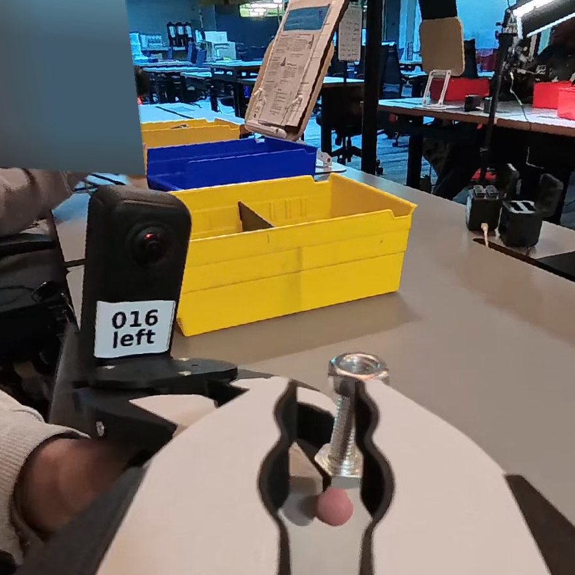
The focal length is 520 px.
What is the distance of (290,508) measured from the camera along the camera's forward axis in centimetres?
20.9

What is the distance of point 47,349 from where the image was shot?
1.15m

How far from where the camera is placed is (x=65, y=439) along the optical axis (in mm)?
288

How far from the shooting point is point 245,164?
1.05m

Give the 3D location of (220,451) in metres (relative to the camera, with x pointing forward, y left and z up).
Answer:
(0.096, 0.013, -0.032)

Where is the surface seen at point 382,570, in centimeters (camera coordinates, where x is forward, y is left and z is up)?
(6.8, -1.4, -4.1)

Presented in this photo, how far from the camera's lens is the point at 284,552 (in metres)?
0.07

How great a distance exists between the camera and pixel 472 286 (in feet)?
2.20

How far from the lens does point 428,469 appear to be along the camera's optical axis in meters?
0.09

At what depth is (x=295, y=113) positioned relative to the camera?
138.6 cm

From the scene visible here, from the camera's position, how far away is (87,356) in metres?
0.27

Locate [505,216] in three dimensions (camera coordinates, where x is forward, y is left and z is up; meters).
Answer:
(0.823, -0.335, 0.097)
